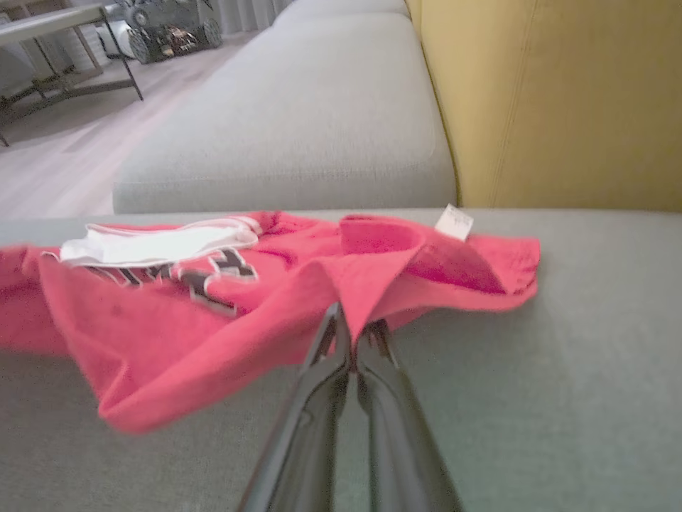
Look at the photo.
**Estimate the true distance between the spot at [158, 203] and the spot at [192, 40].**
About 286.9 cm.

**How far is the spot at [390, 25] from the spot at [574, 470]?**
About 121.3 cm.

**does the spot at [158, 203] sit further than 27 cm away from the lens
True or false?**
True.

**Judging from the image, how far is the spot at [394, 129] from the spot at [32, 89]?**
About 291.8 cm.

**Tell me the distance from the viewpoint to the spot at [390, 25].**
About 108.1 cm.

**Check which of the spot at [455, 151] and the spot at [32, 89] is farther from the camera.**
The spot at [32, 89].

